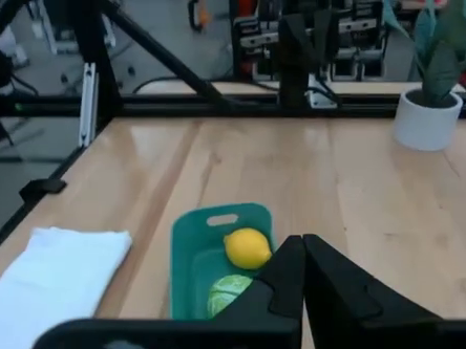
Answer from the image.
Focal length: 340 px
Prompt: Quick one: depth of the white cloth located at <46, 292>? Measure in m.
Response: It's roughly 0.344 m from the lens.

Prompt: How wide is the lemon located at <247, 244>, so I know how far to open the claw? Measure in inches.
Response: The lemon located at <247, 244>: about 1.8 in.

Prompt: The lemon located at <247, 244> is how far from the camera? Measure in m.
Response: 0.350 m or so.

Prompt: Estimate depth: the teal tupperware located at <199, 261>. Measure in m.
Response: Approximately 0.378 m.

